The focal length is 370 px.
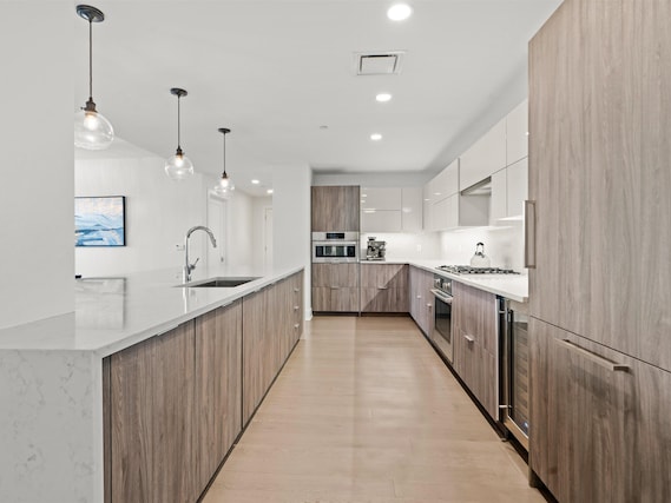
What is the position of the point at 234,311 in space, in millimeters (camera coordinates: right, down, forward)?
(-520, 309, 1931)

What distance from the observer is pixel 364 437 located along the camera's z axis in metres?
2.14

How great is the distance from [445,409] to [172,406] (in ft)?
6.16

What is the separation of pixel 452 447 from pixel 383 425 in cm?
42

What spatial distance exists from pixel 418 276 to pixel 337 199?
1.92 meters

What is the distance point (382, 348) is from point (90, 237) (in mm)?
5193

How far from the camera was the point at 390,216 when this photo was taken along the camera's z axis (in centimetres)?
609

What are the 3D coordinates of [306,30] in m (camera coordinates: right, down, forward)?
(-0.17, -1.30, 2.19)

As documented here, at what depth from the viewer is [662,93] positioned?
96 cm

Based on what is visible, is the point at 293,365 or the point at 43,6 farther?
the point at 293,365

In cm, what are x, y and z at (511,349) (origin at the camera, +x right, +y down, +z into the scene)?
(96, 54, 205)

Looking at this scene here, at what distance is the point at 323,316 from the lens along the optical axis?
587 centimetres

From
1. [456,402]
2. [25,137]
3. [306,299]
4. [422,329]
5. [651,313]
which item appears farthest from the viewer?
[306,299]

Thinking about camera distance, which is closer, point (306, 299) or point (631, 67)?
point (631, 67)

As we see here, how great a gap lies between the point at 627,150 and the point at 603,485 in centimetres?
104

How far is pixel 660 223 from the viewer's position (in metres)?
0.96

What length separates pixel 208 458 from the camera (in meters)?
1.58

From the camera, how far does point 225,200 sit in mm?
7929

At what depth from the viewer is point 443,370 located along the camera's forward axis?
329 cm

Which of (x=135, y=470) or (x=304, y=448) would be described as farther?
(x=304, y=448)

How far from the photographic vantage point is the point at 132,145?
5085 mm

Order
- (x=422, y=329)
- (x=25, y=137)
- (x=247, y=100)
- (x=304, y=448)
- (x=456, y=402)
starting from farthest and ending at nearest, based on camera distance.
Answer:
(x=422, y=329) > (x=247, y=100) > (x=456, y=402) > (x=304, y=448) > (x=25, y=137)

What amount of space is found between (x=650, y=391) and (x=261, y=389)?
6.88 ft
